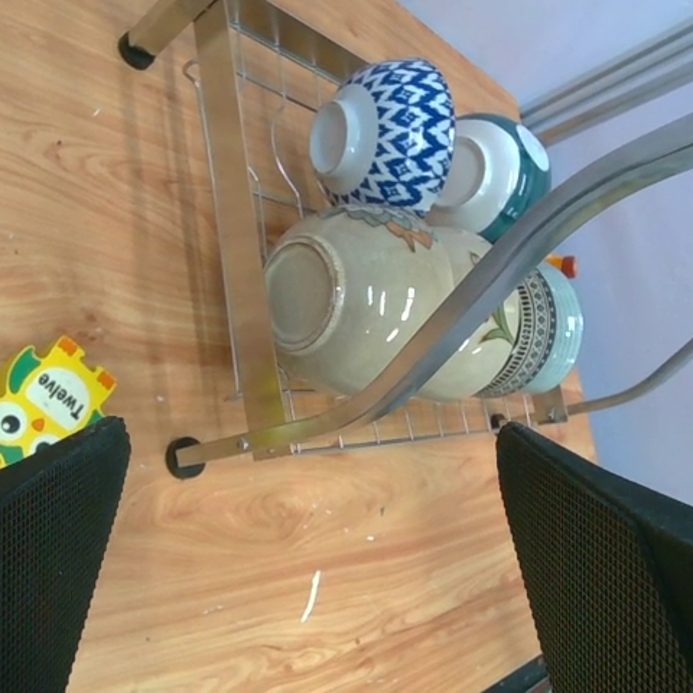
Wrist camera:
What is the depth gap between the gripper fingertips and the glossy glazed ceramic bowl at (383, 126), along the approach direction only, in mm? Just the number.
266

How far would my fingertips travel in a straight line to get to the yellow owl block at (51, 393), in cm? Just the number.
18.3

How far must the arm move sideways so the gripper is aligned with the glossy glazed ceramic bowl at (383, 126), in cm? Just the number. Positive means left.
-3.9

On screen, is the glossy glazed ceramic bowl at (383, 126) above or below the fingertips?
above

